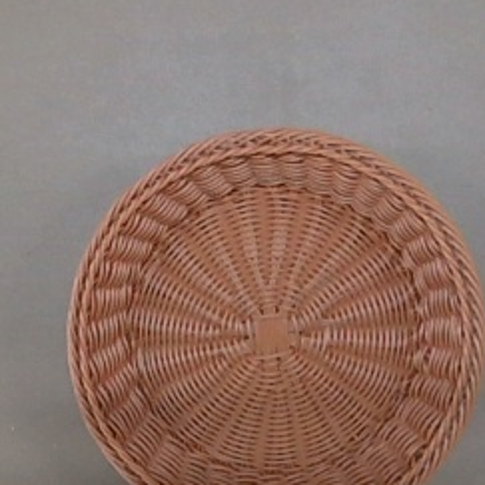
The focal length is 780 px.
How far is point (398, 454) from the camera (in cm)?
56.9
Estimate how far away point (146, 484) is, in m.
0.56
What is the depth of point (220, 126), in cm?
58.2
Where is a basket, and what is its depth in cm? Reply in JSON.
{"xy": [278, 310], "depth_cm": 58.5}
